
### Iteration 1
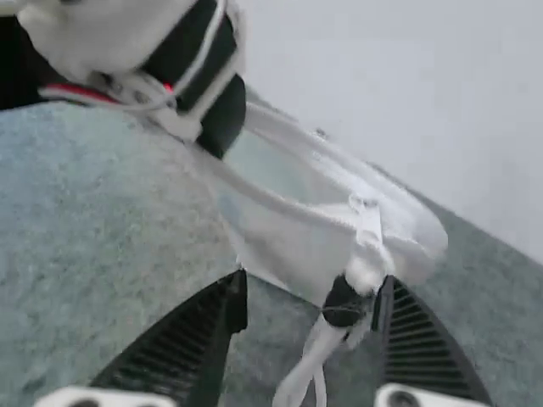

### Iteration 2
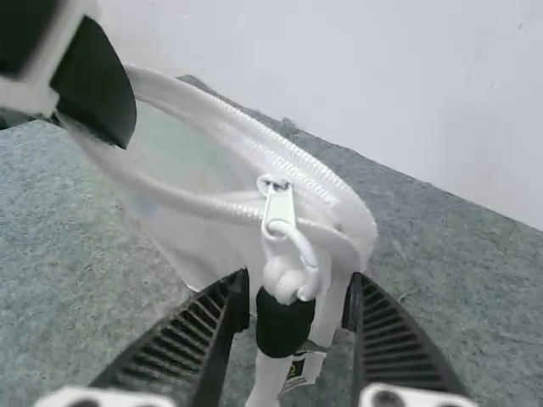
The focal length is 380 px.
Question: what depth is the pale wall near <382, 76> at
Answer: 429 mm.

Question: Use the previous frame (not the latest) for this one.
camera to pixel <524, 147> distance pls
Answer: 385 mm.

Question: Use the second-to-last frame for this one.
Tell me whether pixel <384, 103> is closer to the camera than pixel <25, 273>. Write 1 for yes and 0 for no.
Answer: 0

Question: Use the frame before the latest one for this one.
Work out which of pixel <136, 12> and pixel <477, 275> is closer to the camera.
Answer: Pixel <136, 12>.

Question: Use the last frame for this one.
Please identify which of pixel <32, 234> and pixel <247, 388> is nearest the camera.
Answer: Pixel <247, 388>.

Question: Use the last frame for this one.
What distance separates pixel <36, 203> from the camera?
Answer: 404 mm.

